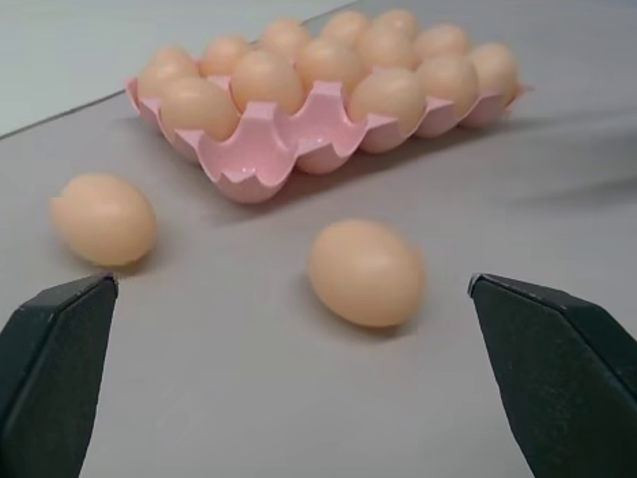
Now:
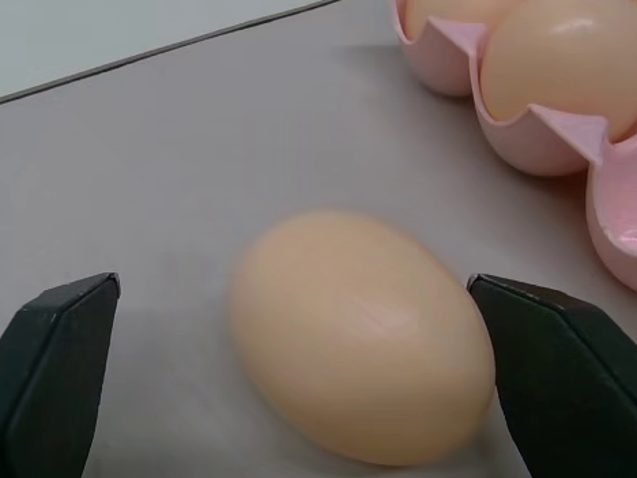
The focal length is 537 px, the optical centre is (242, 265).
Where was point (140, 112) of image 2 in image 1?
[1, 166]
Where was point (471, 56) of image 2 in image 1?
[156, 114]
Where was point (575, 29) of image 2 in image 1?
[187, 96]
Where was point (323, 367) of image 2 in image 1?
[74, 227]
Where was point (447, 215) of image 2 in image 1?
[157, 187]
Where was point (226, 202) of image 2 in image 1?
[48, 197]
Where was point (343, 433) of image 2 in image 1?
[90, 255]
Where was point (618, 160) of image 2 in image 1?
[224, 148]
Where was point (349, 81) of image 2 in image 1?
[116, 136]
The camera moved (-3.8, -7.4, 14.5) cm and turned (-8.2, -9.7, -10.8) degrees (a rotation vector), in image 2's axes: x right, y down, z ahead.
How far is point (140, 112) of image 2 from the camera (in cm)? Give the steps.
Match in image 1: (1, 166)
Lens distortion: small
Corrected for the turn = (1, 166) rotated by (8.2, 9.7, 10.8) degrees = (125, 57)
Disparity in y = 57 − 112 = -55 px
Pixels from centre = 57 − 265 = -208 px
Depth = (focal length × move down − pixels from centre × move ahead) / disparity = (537 × (-7.4) − (-208) × 14.5) / (-55) = (-3973.8 − (-3016)) / (-55) = -957.8 / (-55) = 17.4 cm
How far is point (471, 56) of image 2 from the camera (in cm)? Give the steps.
Match in image 1: (156, 114)
Lens distortion: small
Corrected for the turn = (156, 114) rotated by (8.2, 9.7, 10.8) degrees = (284, 23)
Disparity in x = 284 − 471 = -187 px
Pixels from centre = 284 − 242 = 42 px
Depth = (focal length × move right − pixels from centre × move ahead) / disparity = (537 × (-3.8) − 42 × 14.5) / (-187) = (-2040.6 − 609) / (-187) = -2649.6 / (-187) = 14.2 cm
